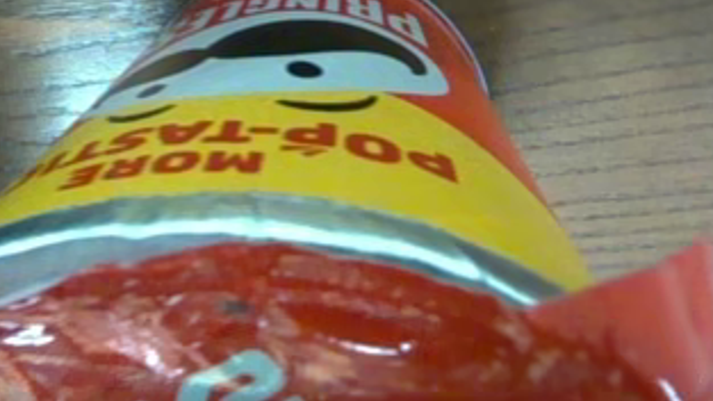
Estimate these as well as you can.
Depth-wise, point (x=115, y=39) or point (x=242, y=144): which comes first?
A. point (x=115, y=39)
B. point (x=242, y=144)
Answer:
B
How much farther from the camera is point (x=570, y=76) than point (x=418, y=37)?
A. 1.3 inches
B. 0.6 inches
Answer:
A
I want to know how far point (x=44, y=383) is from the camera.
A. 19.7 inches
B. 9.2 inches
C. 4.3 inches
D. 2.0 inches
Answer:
D
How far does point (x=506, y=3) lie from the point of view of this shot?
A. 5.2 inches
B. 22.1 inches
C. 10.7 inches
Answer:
A
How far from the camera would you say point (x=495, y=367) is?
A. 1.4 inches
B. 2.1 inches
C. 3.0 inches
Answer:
B
